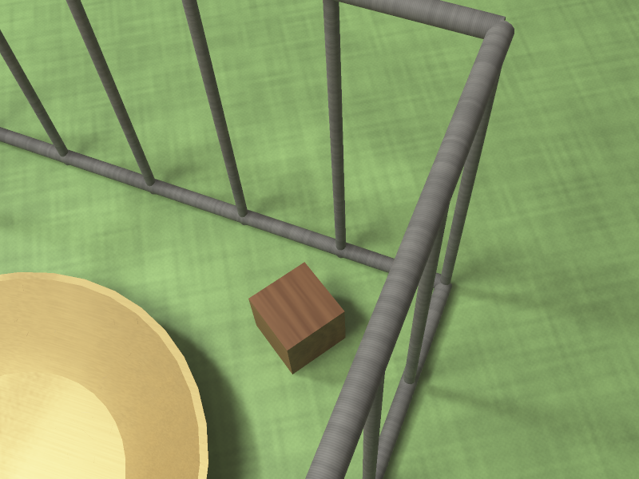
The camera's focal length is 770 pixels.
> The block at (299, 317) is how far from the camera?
approx. 29.0 cm
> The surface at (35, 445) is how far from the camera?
approx. 29.3 cm
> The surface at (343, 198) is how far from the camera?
approx. 29.2 cm
